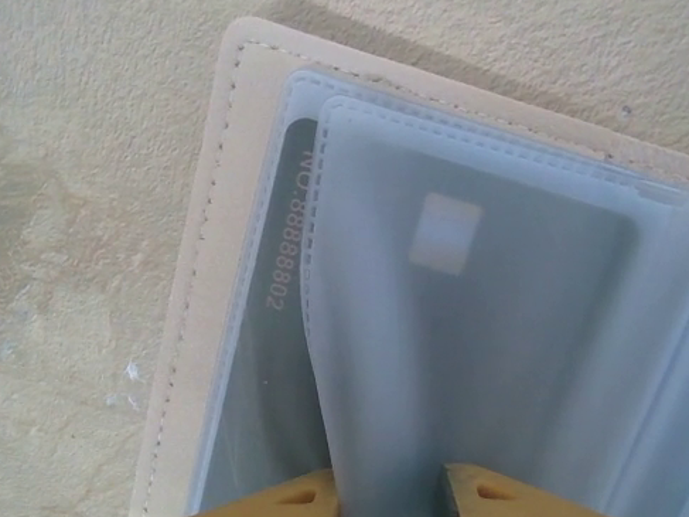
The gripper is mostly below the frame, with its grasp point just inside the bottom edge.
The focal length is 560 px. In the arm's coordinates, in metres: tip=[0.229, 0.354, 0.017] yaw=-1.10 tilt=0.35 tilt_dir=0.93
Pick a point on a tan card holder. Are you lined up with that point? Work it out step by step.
Tan card holder: pixel (212, 238)
Where the gripper would land: (398, 492)
Gap right in the picture ≈ -0.034 m
Gap up in the picture ≈ 0.042 m
Picture right, in the arm's axes = (cos(yaw), sin(yaw)) = (cos(-1.10), sin(-1.10)) = (0.454, -0.891)
Picture up, in the arm's axes = (-sin(yaw), cos(yaw)) = (0.891, 0.454)
Move = gap right · picture right + gap up · picture up = -0.034 · (0.454, -0.891) + 0.042 · (0.891, 0.454) = (0.022, 0.049) m
Target = tip + move = (0.229, 0.354) + (0.022, 0.049) = (0.251, 0.403) m
Length of the move = √(0.022² + 0.049²) = 0.054 m
Lined up (within 0.02 m)? 0.054 ≥ 0.02, so no
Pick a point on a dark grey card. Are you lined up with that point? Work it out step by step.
Dark grey card: pixel (273, 325)
Where the gripper would land: (398, 492)
Gap right in the picture ≈ -0.022 m
Gap up in the picture ≈ 0.027 m
Picture right, in the arm's axes = (cos(yaw), sin(yaw)) = (cos(-1.10), sin(-1.10)) = (0.454, -0.891)
Picture up, in the arm's axes = (-sin(yaw), cos(yaw)) = (0.891, 0.454)
Move = gap right · picture right + gap up · picture up = -0.022 · (0.454, -0.891) + 0.027 · (0.891, 0.454) = (0.014, 0.032) m
Target = tip + move = (0.229, 0.354) + (0.014, 0.032) = (0.243, 0.386) m
Length of the move = √(0.014² + 0.032²) = 0.035 m
Lined up (within 0.02 m)? 0.035 ≥ 0.02, so no
